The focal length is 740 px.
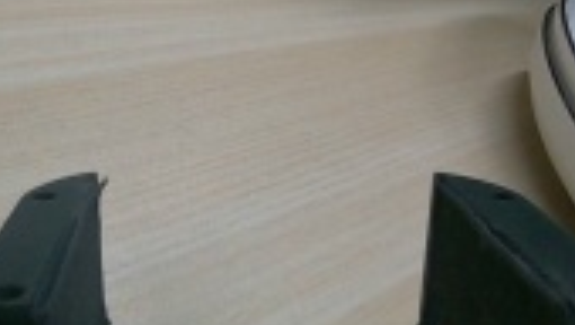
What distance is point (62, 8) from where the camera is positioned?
190 mm

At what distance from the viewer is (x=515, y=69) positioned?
1.059 feet

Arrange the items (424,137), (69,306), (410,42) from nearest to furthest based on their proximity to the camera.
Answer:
(69,306)
(424,137)
(410,42)

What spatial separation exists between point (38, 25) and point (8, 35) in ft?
0.033

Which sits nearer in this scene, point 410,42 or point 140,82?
point 140,82

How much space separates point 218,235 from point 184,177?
0.055ft

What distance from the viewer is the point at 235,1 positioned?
0.237 m

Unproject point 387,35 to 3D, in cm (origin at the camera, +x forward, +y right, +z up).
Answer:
(27.8, 3.6, 4.7)

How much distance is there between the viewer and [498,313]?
84 millimetres

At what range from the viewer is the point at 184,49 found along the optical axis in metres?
0.207

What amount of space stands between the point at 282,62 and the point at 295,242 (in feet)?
0.225

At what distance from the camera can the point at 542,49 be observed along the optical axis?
27.2 centimetres

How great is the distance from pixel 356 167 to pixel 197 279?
0.243 ft

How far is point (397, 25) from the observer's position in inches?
11.34

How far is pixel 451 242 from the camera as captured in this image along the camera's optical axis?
0.315 feet

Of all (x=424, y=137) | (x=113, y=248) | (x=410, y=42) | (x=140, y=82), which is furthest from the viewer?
(x=410, y=42)

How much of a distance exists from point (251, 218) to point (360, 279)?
0.106 ft

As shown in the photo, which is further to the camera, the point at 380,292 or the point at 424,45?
the point at 424,45

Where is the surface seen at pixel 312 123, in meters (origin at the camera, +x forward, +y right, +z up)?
(0.219, 0.007, 0.011)

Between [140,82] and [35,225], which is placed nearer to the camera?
[35,225]

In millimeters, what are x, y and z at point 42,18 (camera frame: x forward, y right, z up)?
(183, -63, 37)

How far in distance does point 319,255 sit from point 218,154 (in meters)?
0.036

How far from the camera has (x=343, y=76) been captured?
0.801 ft
